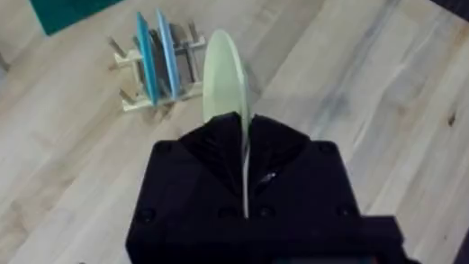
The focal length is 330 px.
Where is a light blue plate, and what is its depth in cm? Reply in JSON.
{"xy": [164, 25], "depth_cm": 35.7}
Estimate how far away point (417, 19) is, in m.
0.494
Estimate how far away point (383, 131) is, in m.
0.448
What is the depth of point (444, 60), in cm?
47.7
